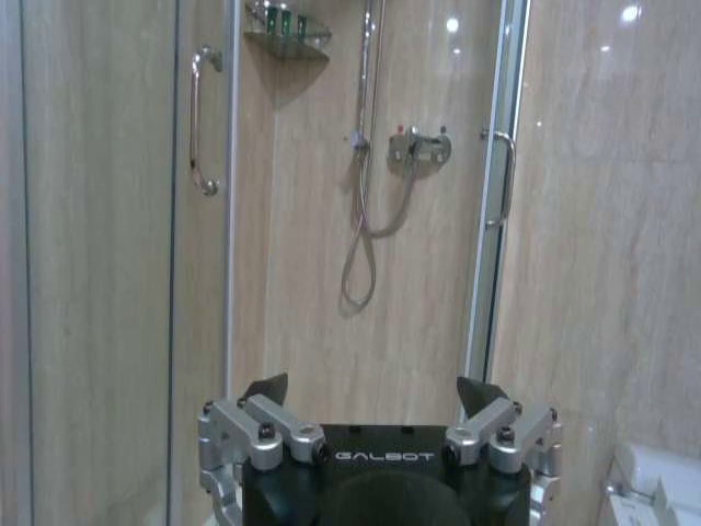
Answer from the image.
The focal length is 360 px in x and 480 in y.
the point at (602, 438) z-depth:
104.9 centimeters.
depth reading for the point at (101, 432):
78.1 centimeters.
3D dist the shower hose @ (363, 218) to the point at (602, 438):
89.2 centimeters.
camera depth of the point at (416, 58):
118.9 centimeters.
the point at (84, 408) distance from viewpoint:
74.3 centimeters.
the shower hose @ (363, 218) depth from viewpoint:
125.1 centimeters.
3D distance between the point at (101, 432) and the point at (416, 58):
117.2 centimeters.
